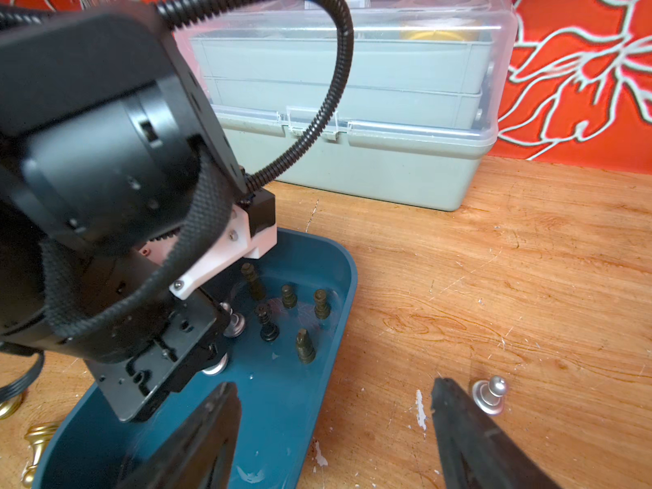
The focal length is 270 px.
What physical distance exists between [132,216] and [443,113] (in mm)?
317

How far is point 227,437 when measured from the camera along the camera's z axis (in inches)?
3.57

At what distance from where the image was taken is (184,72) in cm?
10.2

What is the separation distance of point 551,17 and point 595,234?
279 mm

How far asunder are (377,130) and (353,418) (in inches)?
11.08

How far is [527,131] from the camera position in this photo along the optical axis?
0.449m

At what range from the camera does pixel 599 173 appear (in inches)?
16.05

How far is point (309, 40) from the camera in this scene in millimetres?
312

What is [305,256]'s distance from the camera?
1.012 ft

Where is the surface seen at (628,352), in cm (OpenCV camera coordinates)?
(27.9, 9.3, 24.5)

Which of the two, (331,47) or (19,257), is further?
(331,47)

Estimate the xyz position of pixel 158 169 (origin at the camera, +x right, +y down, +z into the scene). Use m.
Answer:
(-0.059, -0.025, 0.098)

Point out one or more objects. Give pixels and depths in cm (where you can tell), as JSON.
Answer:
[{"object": "ribbed black hose", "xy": [333, 97]}, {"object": "grey-green box", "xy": [355, 177], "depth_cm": 39.3}, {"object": "bench", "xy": [566, 275], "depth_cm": 30.2}]

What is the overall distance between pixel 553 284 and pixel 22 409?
0.550 meters

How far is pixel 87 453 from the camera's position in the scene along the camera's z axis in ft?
0.668

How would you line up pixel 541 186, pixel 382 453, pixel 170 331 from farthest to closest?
pixel 541 186 → pixel 382 453 → pixel 170 331

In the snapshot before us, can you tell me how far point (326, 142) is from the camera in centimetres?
36.2

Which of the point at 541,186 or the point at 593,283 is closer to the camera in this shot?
the point at 593,283
